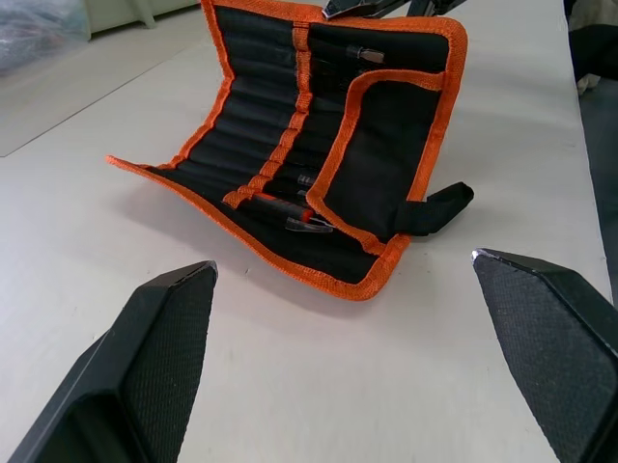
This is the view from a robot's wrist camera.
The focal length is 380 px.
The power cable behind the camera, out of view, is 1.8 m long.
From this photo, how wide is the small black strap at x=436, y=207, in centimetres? Looks like 2.0 cm.
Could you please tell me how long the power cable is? The power cable is 1.8 m long.
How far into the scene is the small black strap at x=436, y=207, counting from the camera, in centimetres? Roughly 20.3 cm.
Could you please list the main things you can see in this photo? A black tool pouch with orange trim holding some tools, a white table, dark gripper fingers and some clear plastic in the corner.
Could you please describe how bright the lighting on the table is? Fairly bright and even, with soft shadows.
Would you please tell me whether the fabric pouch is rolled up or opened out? Opened out.
